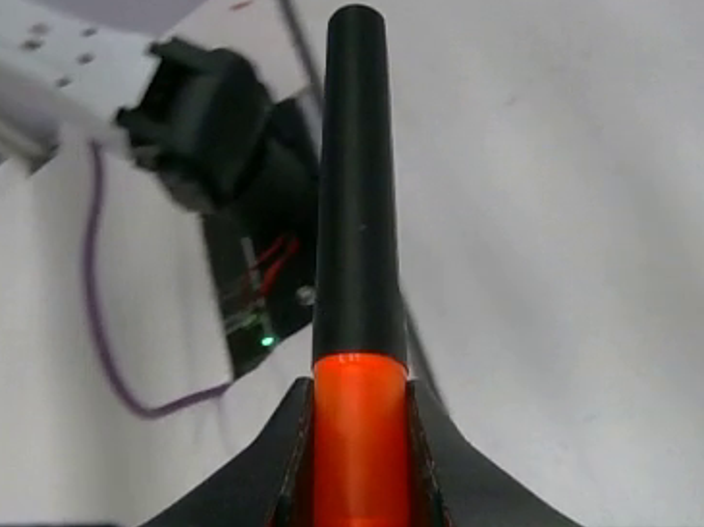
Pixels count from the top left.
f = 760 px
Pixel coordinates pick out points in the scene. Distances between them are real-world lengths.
The segment joining the spot at pixel (x=523, y=194) and the spot at pixel (x=97, y=203) has a length of forty-one centimetres.
Seen from the camera, the spot at pixel (x=186, y=412) lies at a depth of fifty-three centimetres.
Between the spot at pixel (x=172, y=288) and the spot at pixel (x=587, y=43), the distance is thirty-five centimetres.
The spot at pixel (x=587, y=43) has a depth from the camera of forty-eight centimetres.
Looking through the camera, the spot at pixel (x=97, y=203) is about seventy centimetres away.
Seen from the camera, the spot at pixel (x=523, y=194) lies at a depth of forty-six centimetres.
